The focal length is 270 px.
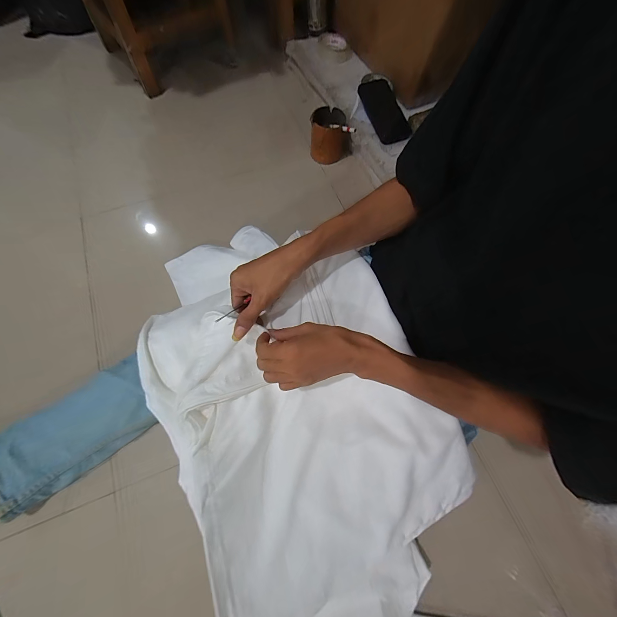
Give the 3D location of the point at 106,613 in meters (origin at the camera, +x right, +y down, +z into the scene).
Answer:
(-0.310, 0.469, 0.416)

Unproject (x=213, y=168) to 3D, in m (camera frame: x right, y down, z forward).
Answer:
(-0.247, -0.363, 0.703)

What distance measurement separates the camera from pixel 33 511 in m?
0.443

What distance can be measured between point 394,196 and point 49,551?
29.70 inches

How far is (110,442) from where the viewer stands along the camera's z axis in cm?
44.3

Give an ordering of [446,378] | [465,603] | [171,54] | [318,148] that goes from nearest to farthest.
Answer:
1. [446,378]
2. [465,603]
3. [318,148]
4. [171,54]

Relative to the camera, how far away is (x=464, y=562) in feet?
1.420

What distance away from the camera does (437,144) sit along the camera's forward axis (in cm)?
62.0

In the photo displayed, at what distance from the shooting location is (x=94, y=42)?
2.910ft

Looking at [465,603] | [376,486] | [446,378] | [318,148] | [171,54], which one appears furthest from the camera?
[171,54]

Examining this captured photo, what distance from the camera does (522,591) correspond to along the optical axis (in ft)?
1.352

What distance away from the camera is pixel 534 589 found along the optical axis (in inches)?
16.31

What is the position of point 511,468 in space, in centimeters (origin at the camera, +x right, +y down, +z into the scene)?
(37.1, 29.2, 49.5)

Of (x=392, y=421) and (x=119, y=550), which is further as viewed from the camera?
(x=119, y=550)

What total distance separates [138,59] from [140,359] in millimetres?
844

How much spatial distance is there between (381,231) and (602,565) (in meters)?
0.632

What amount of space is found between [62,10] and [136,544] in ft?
4.658

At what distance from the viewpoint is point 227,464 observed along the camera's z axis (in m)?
0.348

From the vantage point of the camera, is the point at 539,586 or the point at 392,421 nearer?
the point at 392,421

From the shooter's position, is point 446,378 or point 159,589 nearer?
point 446,378

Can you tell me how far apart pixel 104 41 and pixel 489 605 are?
1.664m

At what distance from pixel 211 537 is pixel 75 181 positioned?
849 millimetres

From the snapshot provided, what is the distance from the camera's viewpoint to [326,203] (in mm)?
683
